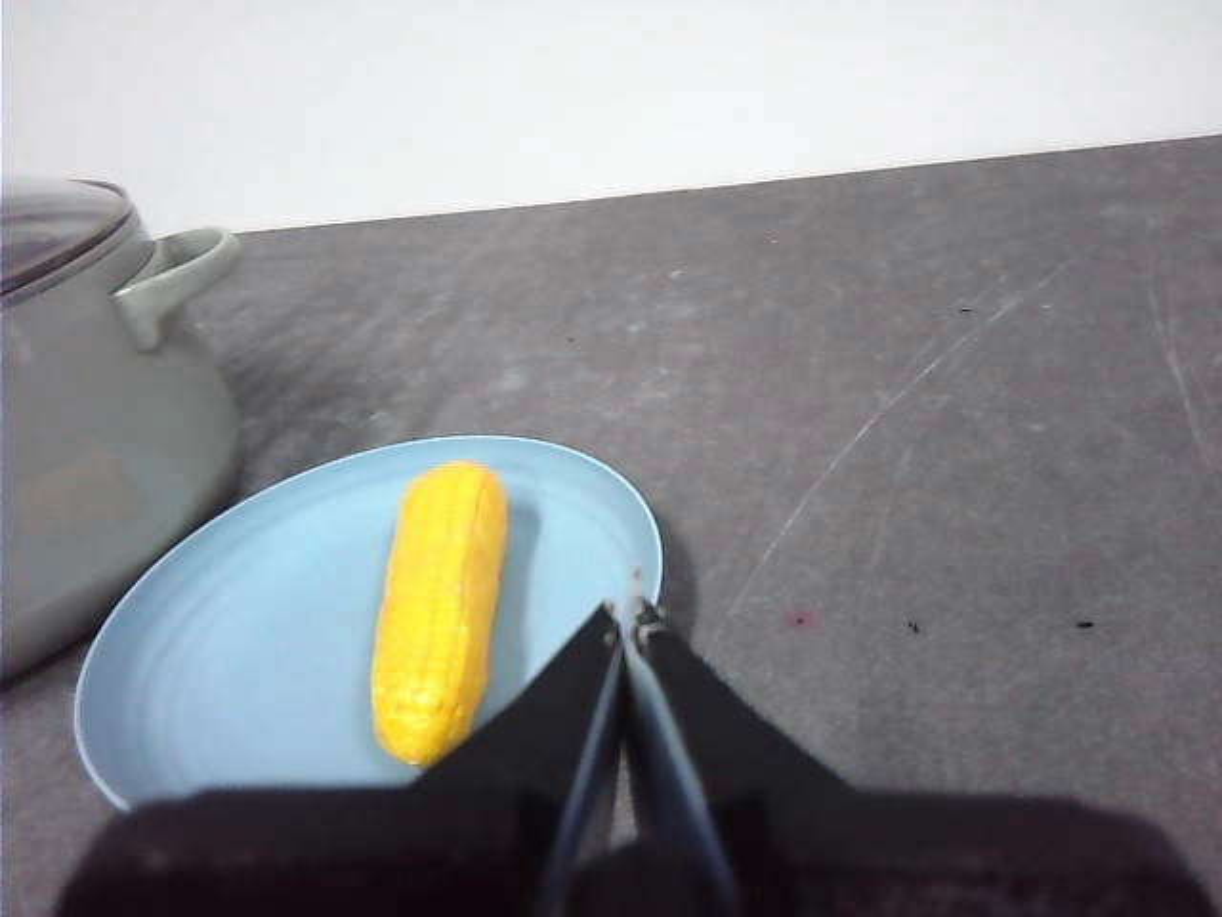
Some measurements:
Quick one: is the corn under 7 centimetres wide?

Yes

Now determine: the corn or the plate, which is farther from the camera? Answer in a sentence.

The plate is the farther one.

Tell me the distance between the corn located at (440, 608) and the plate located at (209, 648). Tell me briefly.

About 10.5 centimetres apart.

